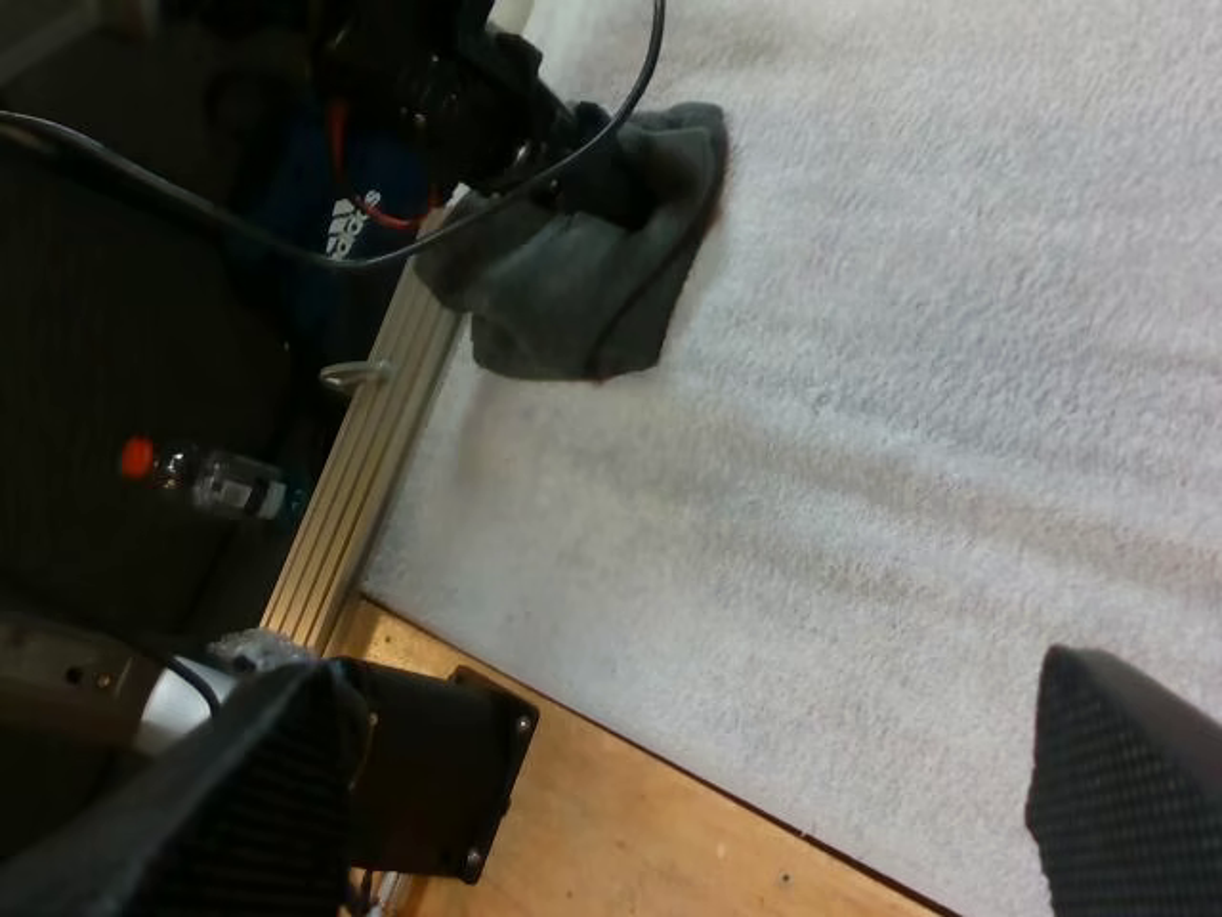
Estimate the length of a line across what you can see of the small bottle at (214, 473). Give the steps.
True size: about 10.8 cm
Edges: (203, 513), (221, 451)
Size in the image = sqrt((221 - 203)^2 + (513 - 451)^2) = 65 px
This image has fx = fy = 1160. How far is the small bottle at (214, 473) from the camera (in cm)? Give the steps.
Depth = focal length * true size / size in the image = 1160 * 10.8 / 65 = 192.7 cm
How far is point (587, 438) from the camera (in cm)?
66.4
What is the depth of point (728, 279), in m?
0.612
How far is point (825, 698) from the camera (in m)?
0.487
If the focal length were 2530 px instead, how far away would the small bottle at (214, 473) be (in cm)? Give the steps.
Depth = focal length * true size / size in the image = 2530 * 10.8 / 65 = 420.4 cm
